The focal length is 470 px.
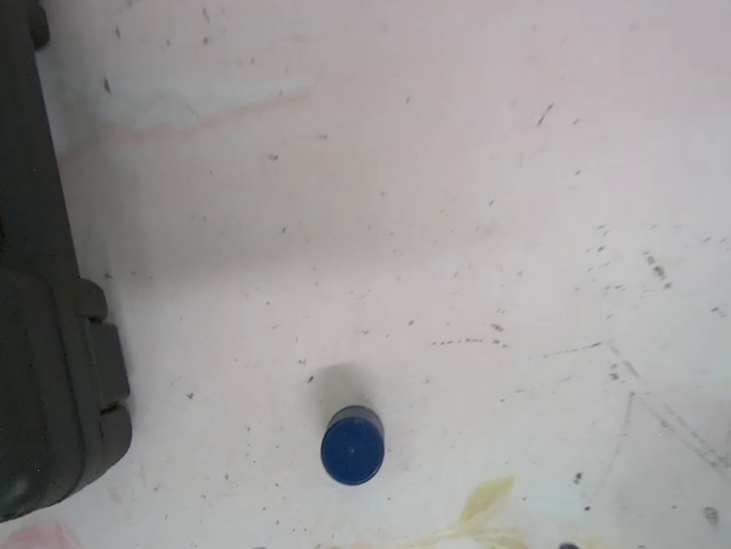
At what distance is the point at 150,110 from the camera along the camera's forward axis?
22.0cm

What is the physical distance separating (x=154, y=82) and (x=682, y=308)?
0.26 metres

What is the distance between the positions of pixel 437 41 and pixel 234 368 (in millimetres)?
164

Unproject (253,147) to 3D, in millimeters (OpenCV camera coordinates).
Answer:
(-48, -51, 218)

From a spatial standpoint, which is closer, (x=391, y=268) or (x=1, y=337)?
(x=1, y=337)

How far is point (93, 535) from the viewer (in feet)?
0.67

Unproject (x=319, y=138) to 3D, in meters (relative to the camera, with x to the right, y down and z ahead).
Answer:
(-0.019, -0.056, 0.218)

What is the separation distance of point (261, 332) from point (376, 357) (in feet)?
0.17

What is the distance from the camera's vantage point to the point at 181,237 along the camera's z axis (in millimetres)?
215

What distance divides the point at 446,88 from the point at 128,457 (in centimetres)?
20.5

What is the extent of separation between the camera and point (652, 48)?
218 millimetres

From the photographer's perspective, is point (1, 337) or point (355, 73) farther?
point (355, 73)

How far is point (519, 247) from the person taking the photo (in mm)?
211

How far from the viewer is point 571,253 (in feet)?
0.69

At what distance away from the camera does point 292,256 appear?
21.3 cm

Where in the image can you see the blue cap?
(353,446)

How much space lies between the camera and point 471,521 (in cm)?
20.0
